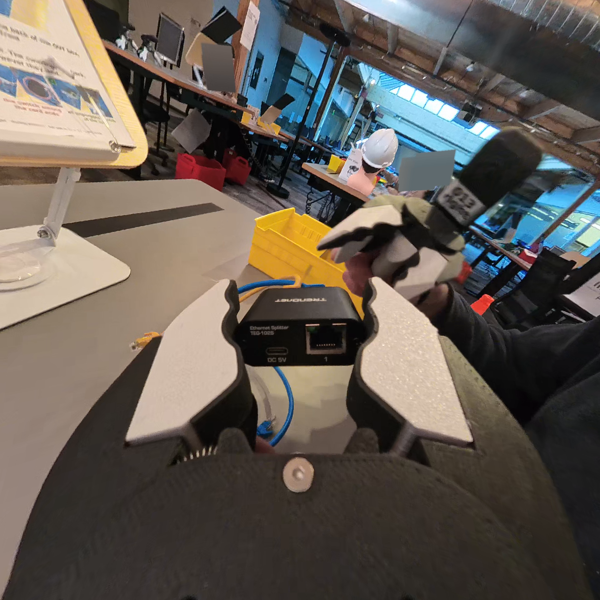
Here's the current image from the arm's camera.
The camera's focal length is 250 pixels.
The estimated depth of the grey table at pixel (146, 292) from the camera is 38.2 cm.
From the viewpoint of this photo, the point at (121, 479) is 5.2 cm away.
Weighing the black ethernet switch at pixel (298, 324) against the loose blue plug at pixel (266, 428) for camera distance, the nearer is the black ethernet switch.
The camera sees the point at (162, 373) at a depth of 7.4 cm.
